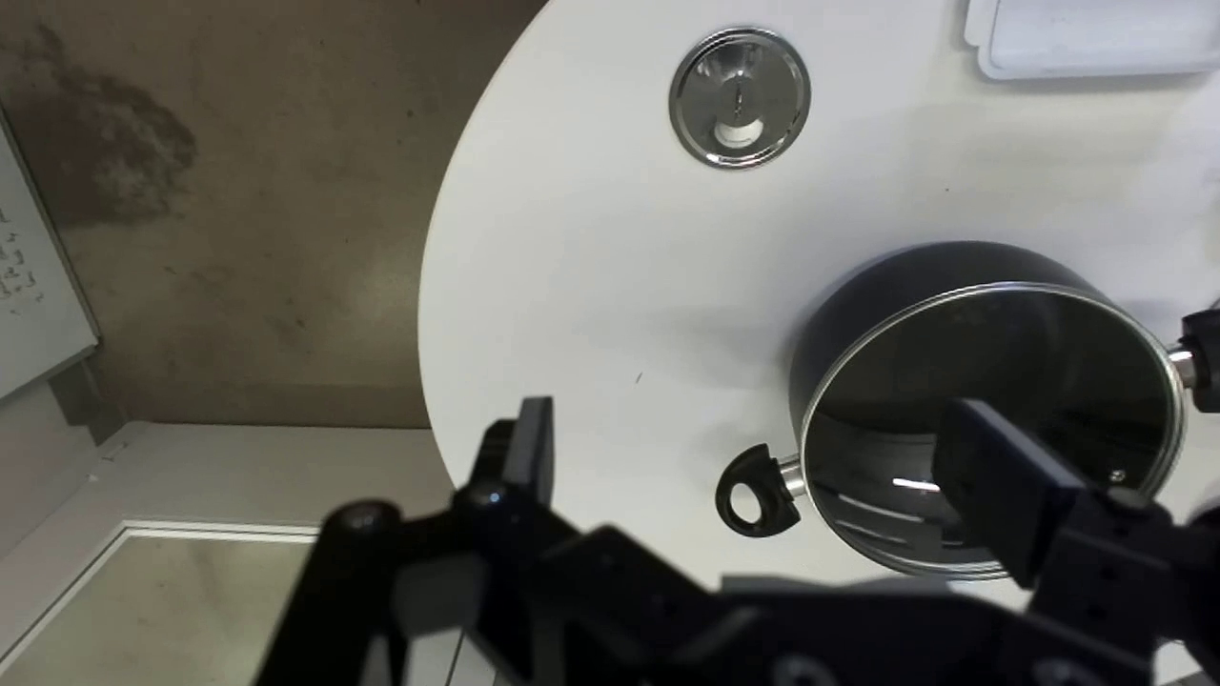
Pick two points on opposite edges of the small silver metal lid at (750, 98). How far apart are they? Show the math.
True span ~ 10.0 cm
Opposite edges: (670, 98), (809, 98)
Span in the image = 809 - 670 = 139 px
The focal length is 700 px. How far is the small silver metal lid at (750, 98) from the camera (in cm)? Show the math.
Depth = focal length * true span / span in the image = 700 * 10.0 / 139 = 50.4 cm
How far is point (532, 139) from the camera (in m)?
0.543
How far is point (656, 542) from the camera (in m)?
0.734
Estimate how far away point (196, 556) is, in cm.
143.1
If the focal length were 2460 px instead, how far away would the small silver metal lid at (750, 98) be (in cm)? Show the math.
Depth = focal length * true span / span in the image = 2460 * 10.0 / 139 = 177.0 cm
